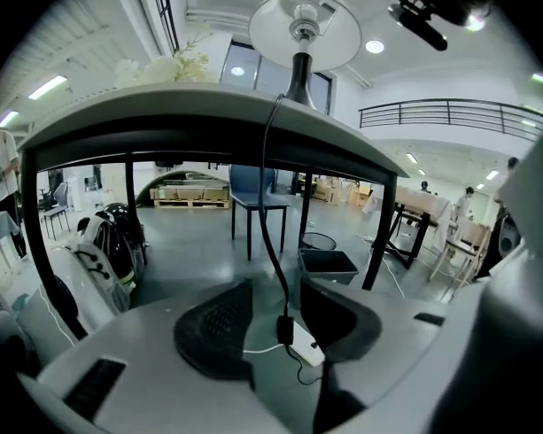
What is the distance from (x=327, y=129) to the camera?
0.544 feet

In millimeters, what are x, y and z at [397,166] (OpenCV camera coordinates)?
(331, -133, 259)

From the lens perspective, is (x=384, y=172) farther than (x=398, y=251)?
No

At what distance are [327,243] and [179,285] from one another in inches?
37.63

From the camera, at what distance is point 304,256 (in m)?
0.656

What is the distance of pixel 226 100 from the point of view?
111 mm

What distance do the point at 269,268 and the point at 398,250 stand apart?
1.523 m

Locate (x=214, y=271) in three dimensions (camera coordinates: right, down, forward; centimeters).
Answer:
(-36.8, 35.4, 80.6)

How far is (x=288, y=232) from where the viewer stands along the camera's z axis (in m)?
1.494

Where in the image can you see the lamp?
(303,28)

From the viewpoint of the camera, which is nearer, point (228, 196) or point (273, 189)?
point (228, 196)

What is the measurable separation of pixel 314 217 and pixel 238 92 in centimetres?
225.4

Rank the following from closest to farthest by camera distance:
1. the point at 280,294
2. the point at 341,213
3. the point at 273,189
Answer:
the point at 280,294 < the point at 341,213 < the point at 273,189

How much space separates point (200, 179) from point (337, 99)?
467.8 centimetres

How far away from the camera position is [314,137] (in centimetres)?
20.6

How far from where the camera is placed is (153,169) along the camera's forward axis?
6.821 feet

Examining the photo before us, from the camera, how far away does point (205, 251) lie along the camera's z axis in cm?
98.9

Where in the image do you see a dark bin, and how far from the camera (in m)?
(328, 265), 0.677 m

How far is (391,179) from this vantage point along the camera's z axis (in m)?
0.349
